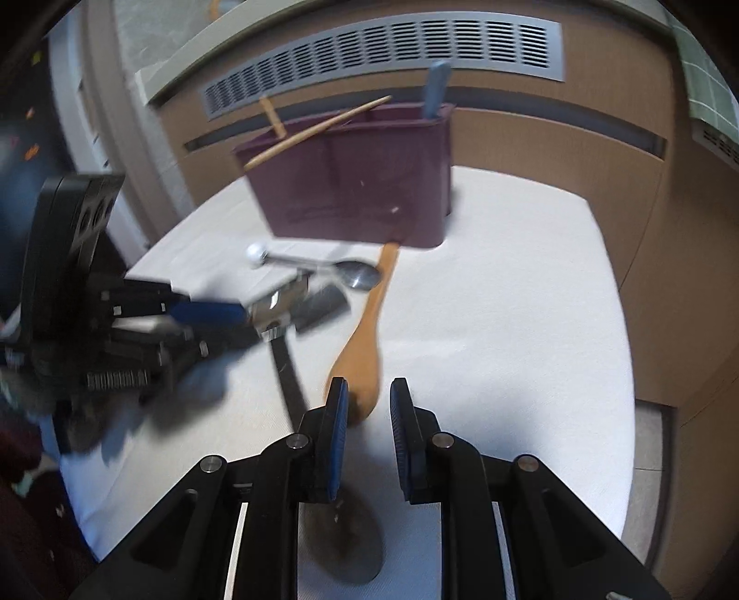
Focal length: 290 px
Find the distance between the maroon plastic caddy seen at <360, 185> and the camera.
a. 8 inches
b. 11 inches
a

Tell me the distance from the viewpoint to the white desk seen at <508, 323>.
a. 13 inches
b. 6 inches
b

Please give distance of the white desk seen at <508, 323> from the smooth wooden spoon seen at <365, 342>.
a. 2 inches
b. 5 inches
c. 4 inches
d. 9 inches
c

